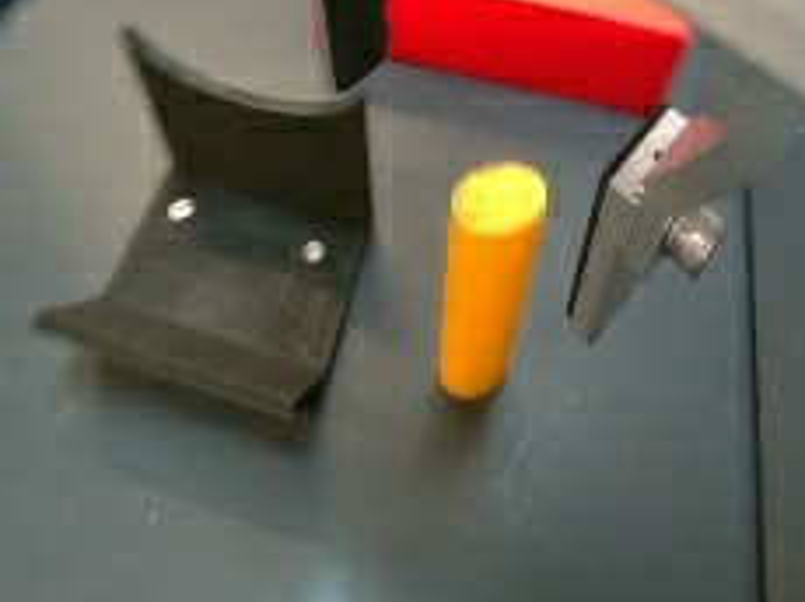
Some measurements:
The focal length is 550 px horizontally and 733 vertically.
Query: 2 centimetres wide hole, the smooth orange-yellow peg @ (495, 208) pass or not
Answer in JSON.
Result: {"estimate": false}
